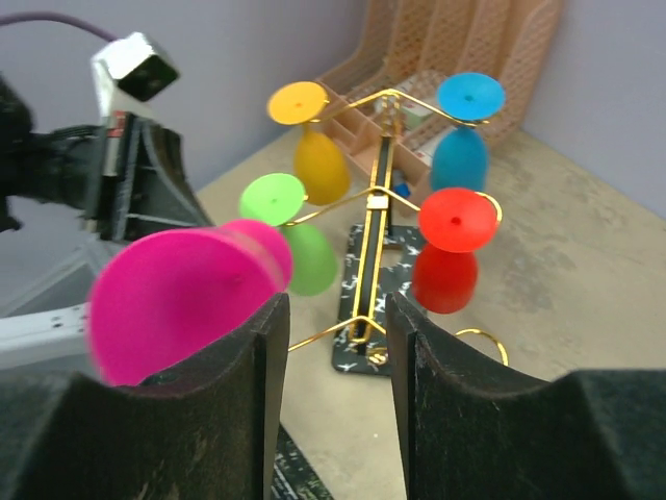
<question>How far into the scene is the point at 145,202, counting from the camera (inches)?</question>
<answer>Approximately 12.8 in</answer>
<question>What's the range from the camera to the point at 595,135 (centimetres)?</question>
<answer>Approximately 70.8 cm</answer>
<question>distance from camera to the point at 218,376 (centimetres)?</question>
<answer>Approximately 7.4 cm</answer>
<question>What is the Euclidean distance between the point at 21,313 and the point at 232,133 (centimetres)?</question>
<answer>Approximately 52.8 cm</answer>
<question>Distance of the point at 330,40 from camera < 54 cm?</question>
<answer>No</answer>
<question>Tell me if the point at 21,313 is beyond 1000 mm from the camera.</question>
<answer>No</answer>
